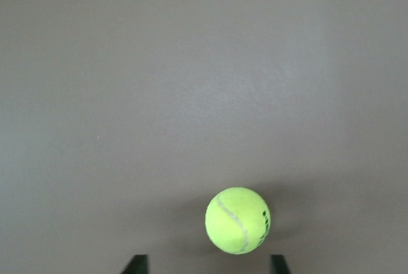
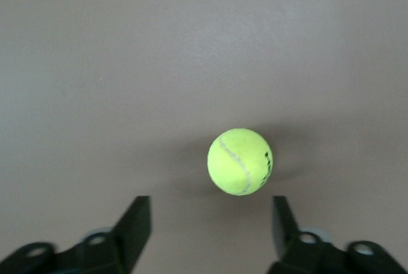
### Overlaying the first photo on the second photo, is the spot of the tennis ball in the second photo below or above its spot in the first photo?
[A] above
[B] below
[A]

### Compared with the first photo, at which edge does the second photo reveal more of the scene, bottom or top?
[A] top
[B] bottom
[B]

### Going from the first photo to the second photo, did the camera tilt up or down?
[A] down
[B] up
[A]

